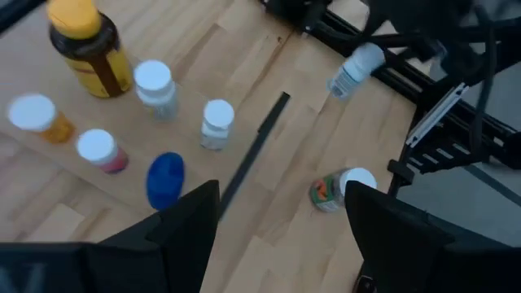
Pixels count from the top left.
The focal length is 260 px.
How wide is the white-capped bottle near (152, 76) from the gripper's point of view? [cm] 5 centimetres
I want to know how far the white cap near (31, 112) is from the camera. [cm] 30 centimetres
